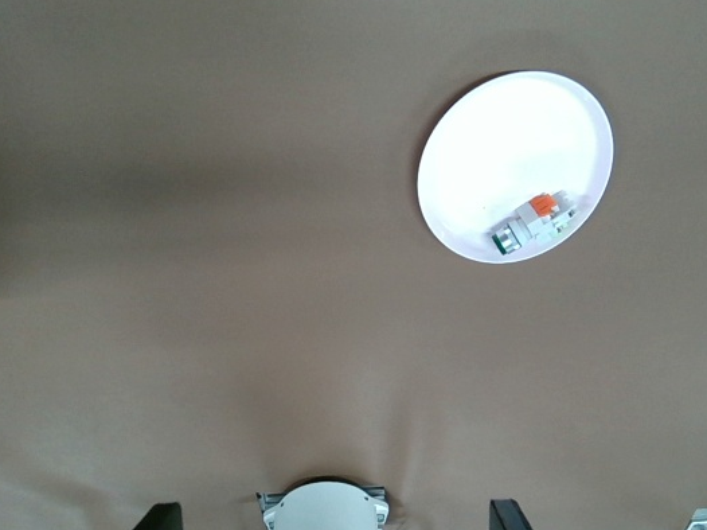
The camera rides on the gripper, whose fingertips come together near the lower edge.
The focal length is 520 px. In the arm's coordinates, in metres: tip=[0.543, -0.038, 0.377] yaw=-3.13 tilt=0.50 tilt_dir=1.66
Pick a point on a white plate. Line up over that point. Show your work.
White plate: at (524, 136)
Going straight down, the gripper lands at: (336, 145)
Error right in the picture ≈ 0.174 m
Error up in the picture ≈ 0.005 m
Picture right, in the arm's axes = (cos(yaw), sin(yaw)) = (cos(-3.13), sin(-3.13)) = (-1.000, -0.012)
Picture up, in the arm's axes = (-sin(yaw), cos(yaw)) = (0.012, -1.000)
Move = error right × picture right + error up × picture up = 0.174 × (-1.000, -0.012) + 0.005 × (0.012, -1.000) = (-0.174, -0.007) m
Goal = tip + move = (0.543, -0.038) + (-0.174, -0.007) = (0.369, -0.045) m
Length of the move = √((-0.174)² + (-0.007)²) = 0.174 m
Already lined up (within 0.02 m)? 0.174 ≥ 0.02, so no
